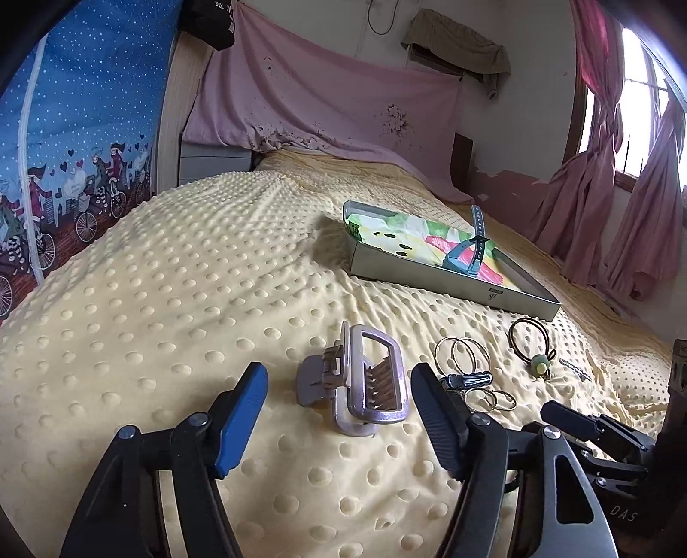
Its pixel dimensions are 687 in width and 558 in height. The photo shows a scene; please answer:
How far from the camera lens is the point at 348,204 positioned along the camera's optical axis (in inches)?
17.85

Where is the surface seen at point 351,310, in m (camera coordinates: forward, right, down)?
(0.213, 0.010, 0.009)

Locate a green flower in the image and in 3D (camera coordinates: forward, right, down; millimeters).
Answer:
(539, 365), at (203, 200, 66)

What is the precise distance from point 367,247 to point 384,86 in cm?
173.7

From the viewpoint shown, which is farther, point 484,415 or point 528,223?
point 528,223

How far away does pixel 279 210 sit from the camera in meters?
0.387

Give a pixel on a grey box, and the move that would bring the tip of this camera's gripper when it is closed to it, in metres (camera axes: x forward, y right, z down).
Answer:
(430, 279), offset (0.142, 0.097, -0.056)

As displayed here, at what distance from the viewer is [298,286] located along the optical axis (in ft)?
0.742

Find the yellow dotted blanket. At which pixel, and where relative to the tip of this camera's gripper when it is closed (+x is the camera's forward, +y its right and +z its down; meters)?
(172, 279), offset (0.051, -0.134, -0.051)

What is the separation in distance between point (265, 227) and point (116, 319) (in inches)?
8.75

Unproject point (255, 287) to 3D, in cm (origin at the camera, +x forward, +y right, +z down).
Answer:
(20.7, -6.8, -1.0)

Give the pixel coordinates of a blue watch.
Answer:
(468, 253)

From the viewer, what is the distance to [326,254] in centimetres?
29.8

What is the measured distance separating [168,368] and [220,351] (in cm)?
3.3

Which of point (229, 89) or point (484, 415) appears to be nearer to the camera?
point (484, 415)

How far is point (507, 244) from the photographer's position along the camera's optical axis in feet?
3.249

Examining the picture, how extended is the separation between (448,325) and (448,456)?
0.587 ft

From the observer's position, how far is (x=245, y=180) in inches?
20.44

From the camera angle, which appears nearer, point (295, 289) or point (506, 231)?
point (295, 289)

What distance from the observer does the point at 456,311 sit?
25.1 cm

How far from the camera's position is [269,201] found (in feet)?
1.371
